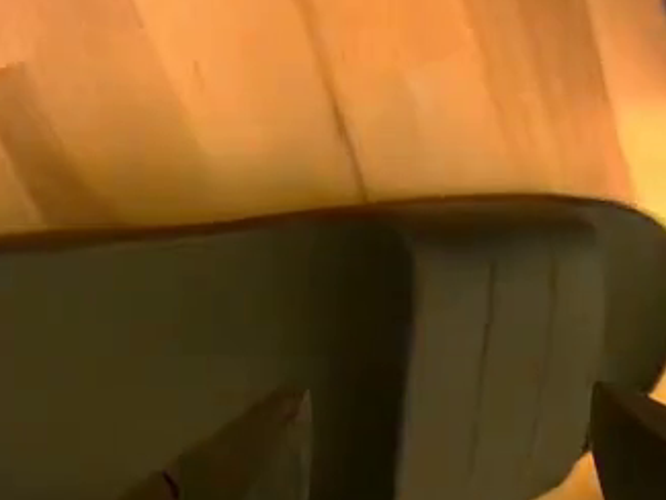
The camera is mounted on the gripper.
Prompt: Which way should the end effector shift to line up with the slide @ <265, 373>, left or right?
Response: left

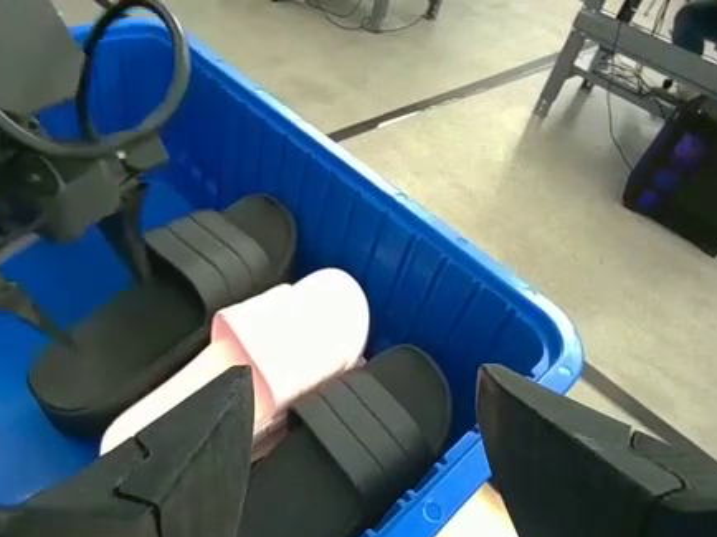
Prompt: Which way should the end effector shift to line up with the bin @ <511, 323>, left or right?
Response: right

